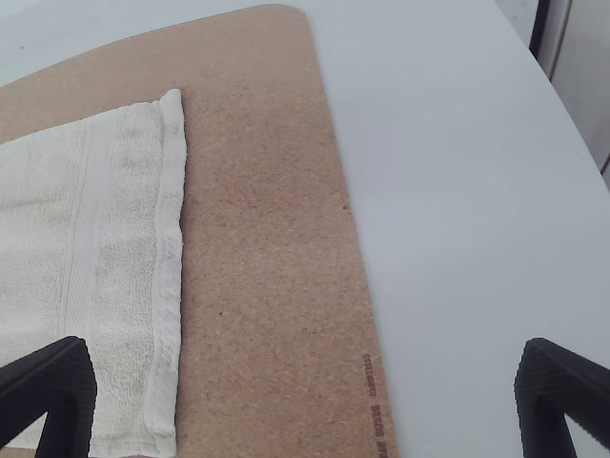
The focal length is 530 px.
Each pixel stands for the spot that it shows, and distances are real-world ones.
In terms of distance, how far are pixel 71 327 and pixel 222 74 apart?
0.228m

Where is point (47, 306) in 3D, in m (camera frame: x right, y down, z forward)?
(-0.176, 0.044, 0.306)

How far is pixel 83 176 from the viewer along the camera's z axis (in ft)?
1.191

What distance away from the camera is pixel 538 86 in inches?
14.45

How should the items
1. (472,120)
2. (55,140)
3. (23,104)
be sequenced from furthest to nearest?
(23,104)
(55,140)
(472,120)

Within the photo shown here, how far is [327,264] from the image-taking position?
30.8 cm

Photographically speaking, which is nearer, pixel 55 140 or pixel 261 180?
pixel 261 180

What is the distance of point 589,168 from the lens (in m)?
0.324

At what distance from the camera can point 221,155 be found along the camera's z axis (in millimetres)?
356

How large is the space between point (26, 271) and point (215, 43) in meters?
0.248

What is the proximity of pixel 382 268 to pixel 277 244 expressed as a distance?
0.064 m

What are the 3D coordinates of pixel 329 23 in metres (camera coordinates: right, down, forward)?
(0.015, -0.189, 0.422)

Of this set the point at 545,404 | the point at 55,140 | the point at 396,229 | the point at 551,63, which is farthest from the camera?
the point at 551,63

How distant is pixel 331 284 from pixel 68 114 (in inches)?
11.06

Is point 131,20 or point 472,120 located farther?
point 131,20

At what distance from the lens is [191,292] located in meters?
0.307

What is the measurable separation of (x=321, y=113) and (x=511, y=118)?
14.0 cm

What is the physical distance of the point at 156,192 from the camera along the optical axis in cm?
34.3

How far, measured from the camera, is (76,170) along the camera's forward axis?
1.203 feet

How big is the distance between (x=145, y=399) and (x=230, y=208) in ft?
0.438

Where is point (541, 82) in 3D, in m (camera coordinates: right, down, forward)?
(0.186, -0.128, 0.369)

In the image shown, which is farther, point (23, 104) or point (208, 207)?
point (23, 104)

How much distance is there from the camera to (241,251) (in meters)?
0.318
